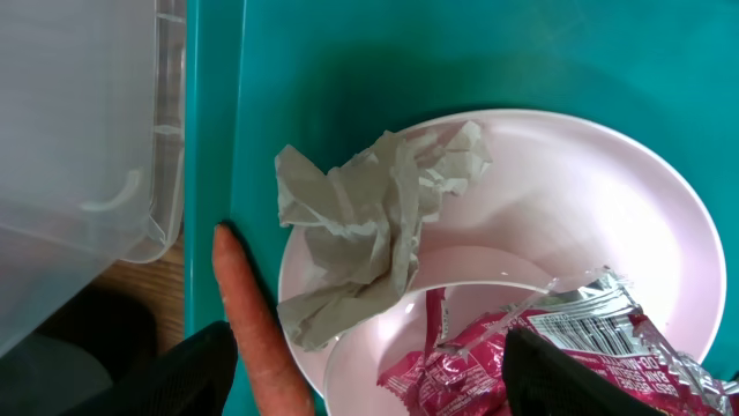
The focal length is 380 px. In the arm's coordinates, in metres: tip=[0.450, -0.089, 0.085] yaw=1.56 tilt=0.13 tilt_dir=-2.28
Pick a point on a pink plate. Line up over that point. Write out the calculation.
Pink plate: at (581, 203)
Spot straight below the gripper: (372, 303)
Gap right in the picture ~ 0.078 m
Gap up in the picture ~ 0.015 m
Picture right, in the arm's axes = (cos(yaw), sin(yaw)) = (cos(1.56), sin(1.56)) = (0.011, 1.000)
Picture up, in the arm's axes = (-sin(yaw), cos(yaw)) = (-1.000, 0.011)
Move = gap right * picture right + gap up * picture up = 0.078 * (0.011, 1.000) + 0.015 * (-1.000, 0.011) = (-0.014, 0.078) m
New position = tip + move = (0.450, -0.089) + (-0.014, 0.078) = (0.436, -0.011) m
Length of the move = sqrt((-0.014)**2 + 0.078**2) = 0.079 m
Lined up to begin with (within 0.02 m)? 0.079 >= 0.02, so no
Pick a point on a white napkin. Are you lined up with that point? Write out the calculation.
White napkin: at (360, 207)
Spot straight below the gripper: (372, 303)
Gap right in the picture ~ -0.005 m
Gap up in the picture ~ 0.026 m
Picture right, in the arm's axes = (cos(yaw), sin(yaw)) = (cos(1.56), sin(1.56)) = (0.011, 1.000)
Picture up, in the arm's axes = (-sin(yaw), cos(yaw)) = (-1.000, 0.011)
Move = gap right * picture right + gap up * picture up = -0.005 * (0.011, 1.000) + 0.026 * (-1.000, 0.011) = (-0.026, -0.005) m
New position = tip + move = (0.450, -0.089) + (-0.026, -0.005) = (0.424, -0.094) m
Length of the move = sqrt((-0.026)**2 + (-0.005)**2) = 0.026 m
Lined up (within 0.02 m)? 0.026 >= 0.02, so no
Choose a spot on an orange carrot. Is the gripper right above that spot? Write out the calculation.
Orange carrot: at (283, 398)
Spot straight below the gripper: (372, 303)
Gap right in the picture ~ -0.051 m
Gap up in the picture ~ -0.097 m
Picture right, in the arm's axes = (cos(yaw), sin(yaw)) = (cos(1.56), sin(1.56)) = (0.011, 1.000)
Picture up, in the arm's axes = (-sin(yaw), cos(yaw)) = (-1.000, 0.011)
Move = gap right * picture right + gap up * picture up = -0.051 * (0.011, 1.000) + (-0.097) * (-1.000, 0.011) = (0.096, -0.052) m
New position = tip + move = (0.450, -0.089) + (0.096, -0.052) = (0.546, -0.141) m
Length of the move = sqrt(0.096**2 + (-0.052)**2) = 0.109 m
Lined up (within 0.02 m)? 0.109 >= 0.02, so no
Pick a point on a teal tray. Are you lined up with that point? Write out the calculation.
Teal tray: at (316, 73)
Spot straight below the gripper: (372, 303)
Gap right in the picture ~ -0.031 m
Gap up in the picture ~ 0.062 m
Picture right, in the arm's axes = (cos(yaw), sin(yaw)) = (cos(1.56), sin(1.56)) = (0.011, 1.000)
Picture up, in the arm's axes = (-sin(yaw), cos(yaw)) = (-1.000, 0.011)
Move = gap right * picture right + gap up * picture up = -0.031 * (0.011, 1.000) + 0.062 * (-1.000, 0.011) = (-0.062, -0.030) m
New position = tip + move = (0.450, -0.089) + (-0.062, -0.030) = (0.388, -0.119) m
Length of the move = sqrt((-0.062)**2 + (-0.030)**2) = 0.069 m
Lined up (within 0.02 m)? 0.069 >= 0.02, so no
